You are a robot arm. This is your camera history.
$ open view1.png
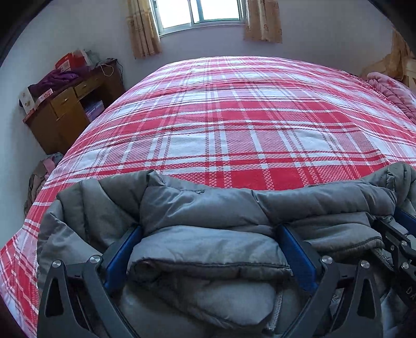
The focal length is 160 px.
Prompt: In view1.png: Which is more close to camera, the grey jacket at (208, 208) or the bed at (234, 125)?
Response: the grey jacket

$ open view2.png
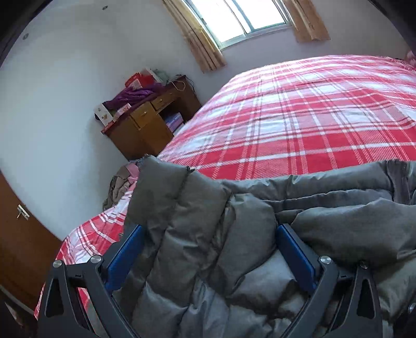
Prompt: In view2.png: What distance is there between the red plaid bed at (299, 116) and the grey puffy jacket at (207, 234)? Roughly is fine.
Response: 256 millimetres

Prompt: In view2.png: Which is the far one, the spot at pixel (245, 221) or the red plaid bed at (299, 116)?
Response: the red plaid bed at (299, 116)

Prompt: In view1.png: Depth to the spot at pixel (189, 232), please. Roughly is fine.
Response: 83 millimetres

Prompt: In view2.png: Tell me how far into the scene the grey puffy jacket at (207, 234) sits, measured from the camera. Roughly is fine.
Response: 99 millimetres

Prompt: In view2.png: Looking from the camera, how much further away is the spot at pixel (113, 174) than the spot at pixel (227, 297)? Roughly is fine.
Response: 1475 millimetres

